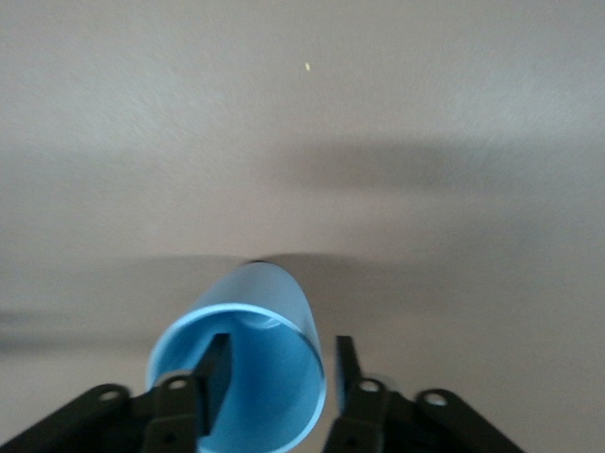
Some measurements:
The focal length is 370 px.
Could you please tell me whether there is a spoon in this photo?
No, there isn't
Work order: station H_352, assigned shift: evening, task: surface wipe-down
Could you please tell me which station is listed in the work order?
H_352
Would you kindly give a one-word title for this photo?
Gripper
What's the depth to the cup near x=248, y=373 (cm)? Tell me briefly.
Looks like 21.6 cm.
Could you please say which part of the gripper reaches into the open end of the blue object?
The left finger
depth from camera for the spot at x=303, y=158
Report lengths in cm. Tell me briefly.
23.5 cm from the camera.
